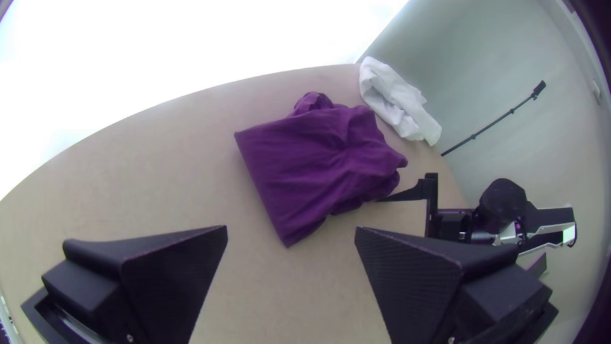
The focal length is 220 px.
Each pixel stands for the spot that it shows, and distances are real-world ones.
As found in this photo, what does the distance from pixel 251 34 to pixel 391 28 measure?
69.6 centimetres

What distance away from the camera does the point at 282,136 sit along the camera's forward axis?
1.153 feet

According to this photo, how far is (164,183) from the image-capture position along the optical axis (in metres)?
0.28

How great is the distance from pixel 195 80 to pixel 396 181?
2.107ft

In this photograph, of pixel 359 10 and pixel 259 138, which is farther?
pixel 359 10

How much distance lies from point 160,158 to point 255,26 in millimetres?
499

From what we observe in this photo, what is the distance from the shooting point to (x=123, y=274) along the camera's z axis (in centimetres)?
3.9

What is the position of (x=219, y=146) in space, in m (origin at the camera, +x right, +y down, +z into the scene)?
(-0.114, -0.048, 0.338)

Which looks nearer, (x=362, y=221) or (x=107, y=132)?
(x=107, y=132)

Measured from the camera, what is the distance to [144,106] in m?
0.56

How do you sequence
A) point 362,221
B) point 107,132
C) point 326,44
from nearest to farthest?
point 107,132
point 362,221
point 326,44

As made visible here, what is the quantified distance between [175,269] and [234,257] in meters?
0.24

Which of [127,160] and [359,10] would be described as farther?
[359,10]

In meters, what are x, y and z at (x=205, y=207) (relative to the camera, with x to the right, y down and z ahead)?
(-0.120, 0.044, 0.294)

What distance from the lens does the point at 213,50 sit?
21.56 inches

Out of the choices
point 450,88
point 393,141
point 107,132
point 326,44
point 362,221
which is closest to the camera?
point 107,132

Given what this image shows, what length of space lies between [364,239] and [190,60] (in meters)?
0.65

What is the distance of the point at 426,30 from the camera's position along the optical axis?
1130mm

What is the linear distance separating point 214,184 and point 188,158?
59 mm

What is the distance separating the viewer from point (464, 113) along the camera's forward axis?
1290mm

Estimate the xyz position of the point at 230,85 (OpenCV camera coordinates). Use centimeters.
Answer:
(-11.7, -17.7, 39.3)

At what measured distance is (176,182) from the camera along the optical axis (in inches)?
11.42

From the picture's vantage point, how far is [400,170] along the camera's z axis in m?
0.49
